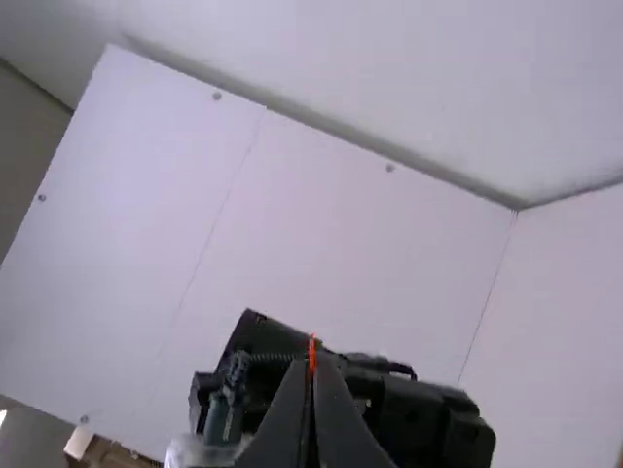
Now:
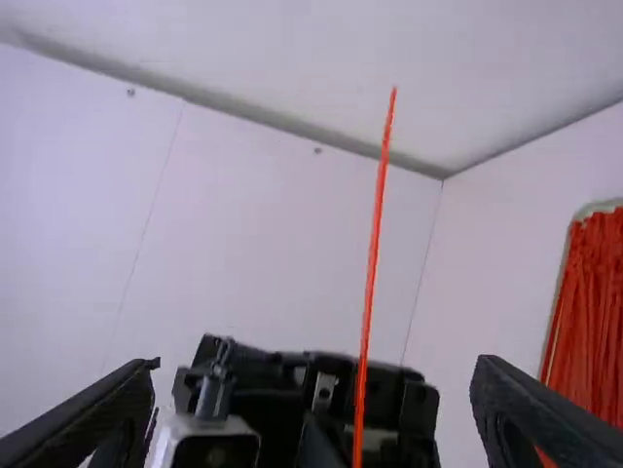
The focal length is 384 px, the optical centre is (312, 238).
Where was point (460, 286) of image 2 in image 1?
[530, 325]
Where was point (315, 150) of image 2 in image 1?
[388, 168]
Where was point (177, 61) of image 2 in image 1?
[265, 70]
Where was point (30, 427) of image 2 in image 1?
on the gripper
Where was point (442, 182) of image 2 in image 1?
[517, 214]
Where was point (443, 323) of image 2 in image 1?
[506, 362]
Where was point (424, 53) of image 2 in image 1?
[524, 79]
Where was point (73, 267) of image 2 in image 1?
[144, 255]
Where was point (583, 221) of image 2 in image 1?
out of view
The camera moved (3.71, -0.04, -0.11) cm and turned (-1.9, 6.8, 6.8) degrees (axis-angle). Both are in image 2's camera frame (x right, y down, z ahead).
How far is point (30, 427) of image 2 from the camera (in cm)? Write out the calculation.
Same point in image 1: it moves with the camera, so can't triangulate
Estimated depth ~ 6.2 cm
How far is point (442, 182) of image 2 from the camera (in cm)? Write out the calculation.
Same point in image 1: (517, 214)
Lens distortion: small
Corrected for the turn = (517, 214) rotated by (1.9, -6.8, -6.8) degrees = (458, 182)
Shift in x = 458 - 442 = 16 px
Pixels from centre = 458 - 312 = 146 px
Depth = (focal length * move right - pixels from centre * move ahead) / shift = (384 * 3.71 - 146 * (-0.11)) / 16 = (1424.64 - (-16.06)) / 16 = 1440.7 / 16 = 90.0 cm
